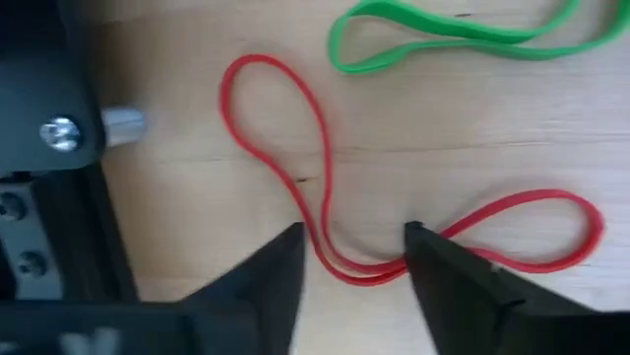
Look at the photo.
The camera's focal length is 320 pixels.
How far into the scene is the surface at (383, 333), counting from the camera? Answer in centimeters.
11.0 centimeters
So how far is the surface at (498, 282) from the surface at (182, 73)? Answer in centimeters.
10.1 centimeters
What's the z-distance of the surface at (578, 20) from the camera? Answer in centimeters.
7.6 centimeters
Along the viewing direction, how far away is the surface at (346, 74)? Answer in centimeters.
8.9 centimeters
